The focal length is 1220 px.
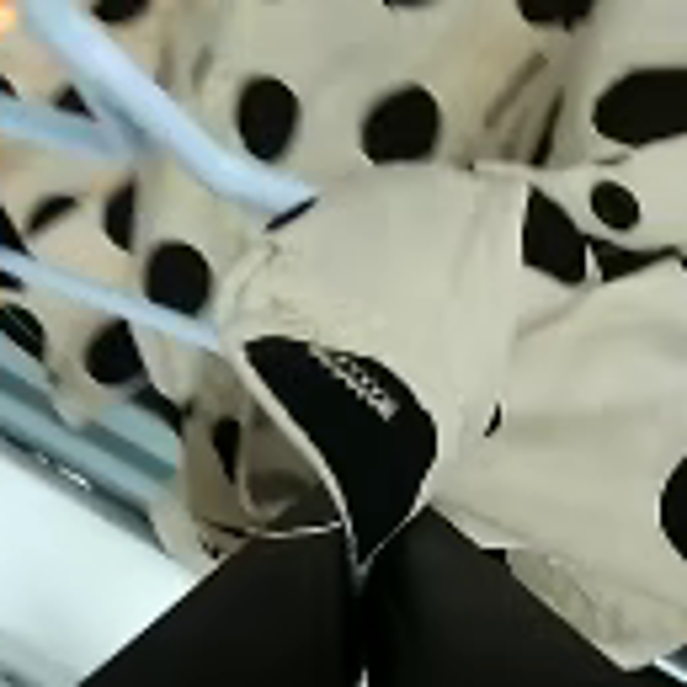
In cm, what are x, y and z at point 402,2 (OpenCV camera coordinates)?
(2.1, -12.2, 43.7)

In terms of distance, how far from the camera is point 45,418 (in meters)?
0.51

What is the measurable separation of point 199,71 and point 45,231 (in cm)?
9.2

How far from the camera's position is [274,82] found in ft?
1.45

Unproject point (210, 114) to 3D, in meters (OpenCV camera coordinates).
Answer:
(-0.048, -0.084, 0.446)

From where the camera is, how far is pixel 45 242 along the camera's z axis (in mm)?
482

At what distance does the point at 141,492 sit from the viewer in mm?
497

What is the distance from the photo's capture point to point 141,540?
503mm

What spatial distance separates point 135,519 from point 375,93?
19.8 cm

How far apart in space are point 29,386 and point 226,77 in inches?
6.29

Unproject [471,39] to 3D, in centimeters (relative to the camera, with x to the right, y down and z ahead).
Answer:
(4.6, -10.8, 43.6)

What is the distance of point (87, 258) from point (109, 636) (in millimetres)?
159

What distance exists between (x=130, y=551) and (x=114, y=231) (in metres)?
0.13

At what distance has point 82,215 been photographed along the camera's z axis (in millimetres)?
480

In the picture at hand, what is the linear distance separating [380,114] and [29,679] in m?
0.28

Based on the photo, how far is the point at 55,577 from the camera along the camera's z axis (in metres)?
0.51

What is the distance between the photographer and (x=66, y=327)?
48.3 centimetres

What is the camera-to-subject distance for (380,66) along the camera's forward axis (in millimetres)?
441
